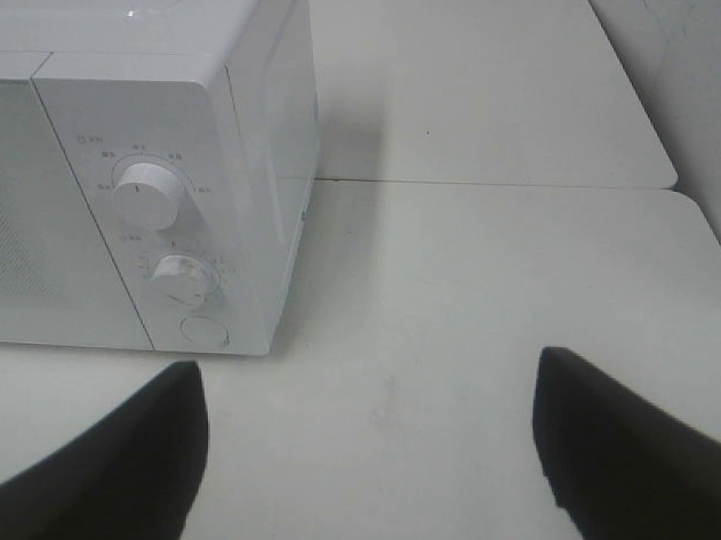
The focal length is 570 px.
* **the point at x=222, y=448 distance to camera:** 0.405 meters
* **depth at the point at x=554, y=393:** 0.109 meters
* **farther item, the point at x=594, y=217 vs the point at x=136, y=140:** the point at x=594, y=217
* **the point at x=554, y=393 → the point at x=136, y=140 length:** 0.264 meters
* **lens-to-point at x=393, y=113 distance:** 0.667 meters
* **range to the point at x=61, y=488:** 0.071 meters
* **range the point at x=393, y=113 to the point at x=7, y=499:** 0.642 meters
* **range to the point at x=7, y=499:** 0.066 meters
